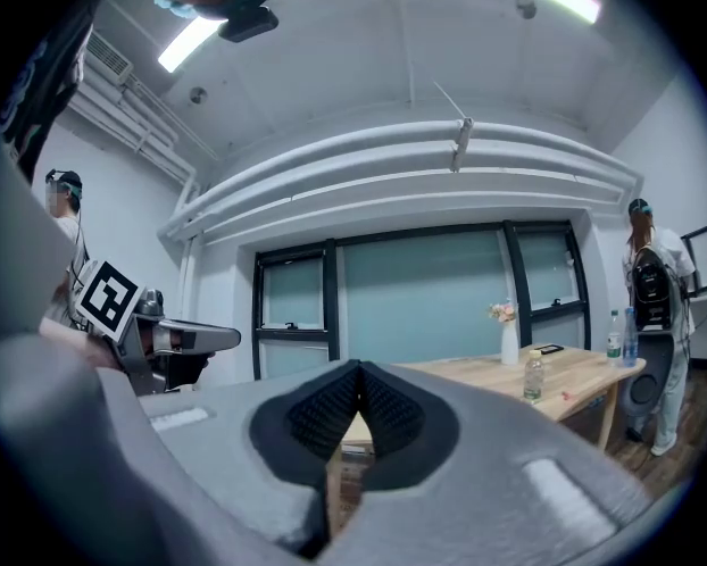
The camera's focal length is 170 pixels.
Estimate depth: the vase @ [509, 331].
0.730m.
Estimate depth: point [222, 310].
1.518m.
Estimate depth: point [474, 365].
0.811m.
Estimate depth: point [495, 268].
1.328m.
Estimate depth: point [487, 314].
1.291m.
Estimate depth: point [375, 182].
1.172m.
